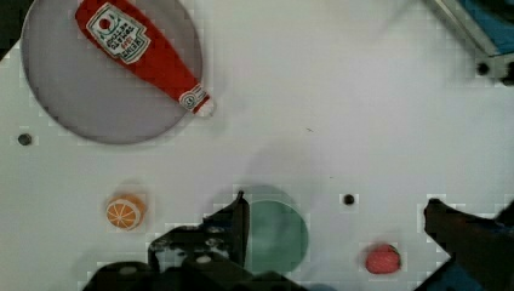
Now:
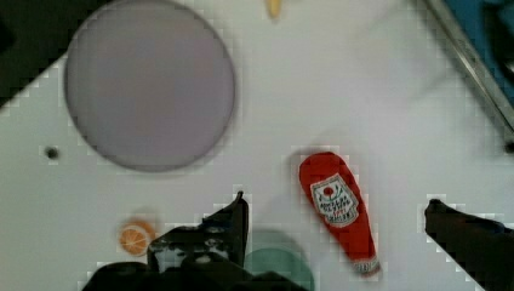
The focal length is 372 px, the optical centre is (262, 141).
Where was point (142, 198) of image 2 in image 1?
hidden
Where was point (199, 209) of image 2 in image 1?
hidden
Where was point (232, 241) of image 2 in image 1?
on the gripper
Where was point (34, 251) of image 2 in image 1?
out of view
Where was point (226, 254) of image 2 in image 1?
on the gripper
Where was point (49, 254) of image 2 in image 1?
out of view
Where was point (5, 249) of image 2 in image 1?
out of view
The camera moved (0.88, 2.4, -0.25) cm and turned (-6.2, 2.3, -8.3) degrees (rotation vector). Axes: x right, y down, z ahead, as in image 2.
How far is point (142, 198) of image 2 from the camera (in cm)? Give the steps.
In image 1: hidden, so can't triangulate
Depth: about 54.0 cm
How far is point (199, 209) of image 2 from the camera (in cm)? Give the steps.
In image 1: hidden, so can't triangulate
Depth: about 54.2 cm
